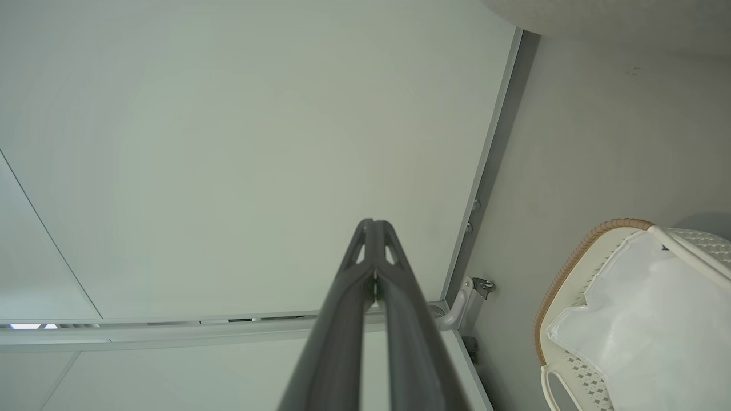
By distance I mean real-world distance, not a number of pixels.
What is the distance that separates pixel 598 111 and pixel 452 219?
44.1cm

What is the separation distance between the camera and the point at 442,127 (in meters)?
0.70

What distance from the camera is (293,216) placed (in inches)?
30.54

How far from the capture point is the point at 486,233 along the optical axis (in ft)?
2.83

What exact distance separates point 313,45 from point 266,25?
3.87 inches

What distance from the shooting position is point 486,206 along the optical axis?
2.832ft

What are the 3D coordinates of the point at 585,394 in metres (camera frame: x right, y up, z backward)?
(0.327, -0.284, -0.401)

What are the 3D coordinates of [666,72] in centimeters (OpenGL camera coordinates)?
(44.1, 19.3, -38.8)

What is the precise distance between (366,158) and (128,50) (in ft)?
1.77

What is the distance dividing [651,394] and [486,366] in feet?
1.90

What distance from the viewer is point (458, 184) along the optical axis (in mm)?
785

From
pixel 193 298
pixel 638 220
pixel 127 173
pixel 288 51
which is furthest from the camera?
pixel 193 298

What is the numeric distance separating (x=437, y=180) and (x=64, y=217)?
97.5cm

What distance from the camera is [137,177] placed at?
0.66 metres

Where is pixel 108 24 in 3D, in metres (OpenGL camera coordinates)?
(-0.494, 0.346, -0.511)

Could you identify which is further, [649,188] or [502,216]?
[502,216]

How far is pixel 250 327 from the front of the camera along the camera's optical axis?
2.791 feet

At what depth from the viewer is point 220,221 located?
0.75 m

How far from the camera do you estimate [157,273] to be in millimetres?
811

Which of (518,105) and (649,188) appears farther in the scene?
(518,105)

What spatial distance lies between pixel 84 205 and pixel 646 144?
1167 mm

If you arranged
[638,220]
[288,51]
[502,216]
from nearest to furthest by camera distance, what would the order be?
[638,220] → [288,51] → [502,216]

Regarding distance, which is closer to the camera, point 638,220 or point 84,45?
point 638,220
